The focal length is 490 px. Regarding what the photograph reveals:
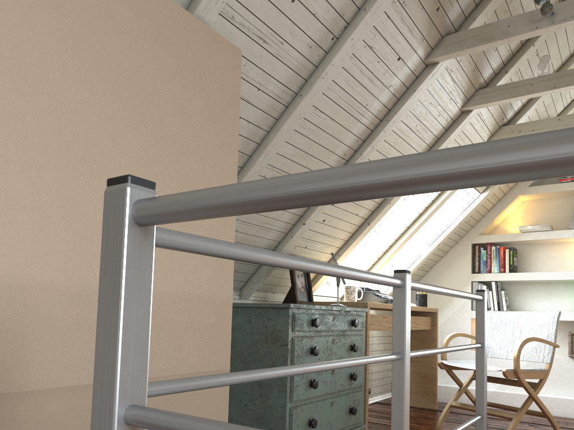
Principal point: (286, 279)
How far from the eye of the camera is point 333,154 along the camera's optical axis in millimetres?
2355

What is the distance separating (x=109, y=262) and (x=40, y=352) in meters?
0.71

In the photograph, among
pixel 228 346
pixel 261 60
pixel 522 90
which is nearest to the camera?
pixel 228 346

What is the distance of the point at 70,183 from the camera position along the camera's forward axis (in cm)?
107

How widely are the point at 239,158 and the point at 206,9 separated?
0.65 meters

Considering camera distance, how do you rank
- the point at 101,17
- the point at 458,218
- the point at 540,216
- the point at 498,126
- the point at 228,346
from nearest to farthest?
the point at 101,17
the point at 228,346
the point at 498,126
the point at 458,218
the point at 540,216

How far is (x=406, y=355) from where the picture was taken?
1.13 metres

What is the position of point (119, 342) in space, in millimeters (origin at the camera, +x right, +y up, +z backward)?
(-136, -52, -400)

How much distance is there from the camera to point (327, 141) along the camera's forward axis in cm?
225

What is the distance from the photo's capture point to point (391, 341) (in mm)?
4565

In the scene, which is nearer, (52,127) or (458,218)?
(52,127)

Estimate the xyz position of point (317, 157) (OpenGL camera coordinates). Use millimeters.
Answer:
(142, 567, -2298)

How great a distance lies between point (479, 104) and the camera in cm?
266

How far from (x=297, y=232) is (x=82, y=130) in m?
1.60

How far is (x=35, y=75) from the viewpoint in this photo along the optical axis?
1.01 m

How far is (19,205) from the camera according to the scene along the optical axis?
975 mm

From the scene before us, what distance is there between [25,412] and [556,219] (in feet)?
14.0

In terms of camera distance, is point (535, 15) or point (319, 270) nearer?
point (319, 270)

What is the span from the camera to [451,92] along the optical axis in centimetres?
254

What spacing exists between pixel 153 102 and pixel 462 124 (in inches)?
80.8

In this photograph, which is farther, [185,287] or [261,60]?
[261,60]

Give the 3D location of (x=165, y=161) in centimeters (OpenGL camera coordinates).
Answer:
(-32, 31, -129)

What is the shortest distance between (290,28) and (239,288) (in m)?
1.44
